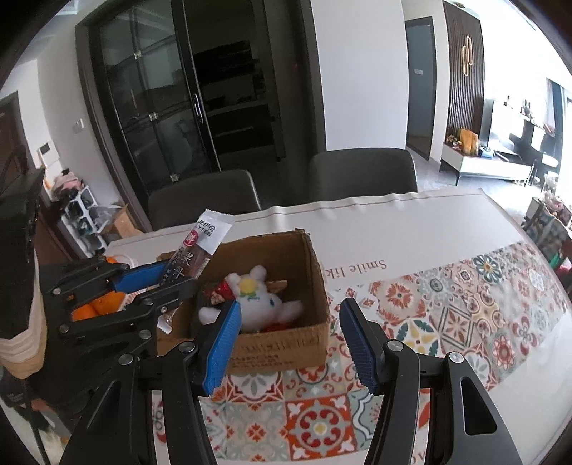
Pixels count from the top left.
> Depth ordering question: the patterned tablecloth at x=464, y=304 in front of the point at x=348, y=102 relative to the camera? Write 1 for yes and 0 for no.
1
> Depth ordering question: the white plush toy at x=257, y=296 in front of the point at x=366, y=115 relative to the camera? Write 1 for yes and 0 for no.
1
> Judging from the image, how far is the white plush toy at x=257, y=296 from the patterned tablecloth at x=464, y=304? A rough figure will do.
The actual distance between the white plush toy at x=257, y=296 and the patterned tablecloth at x=464, y=304 is close to 40 centimeters.
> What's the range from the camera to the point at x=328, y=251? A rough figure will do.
In camera coordinates, the point at x=328, y=251 has a depth of 48 centimeters.
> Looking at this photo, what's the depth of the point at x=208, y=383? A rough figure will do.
Seen from the camera, the point at x=208, y=383 lies at a depth of 6 centimeters.
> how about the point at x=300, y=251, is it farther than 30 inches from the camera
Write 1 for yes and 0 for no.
0
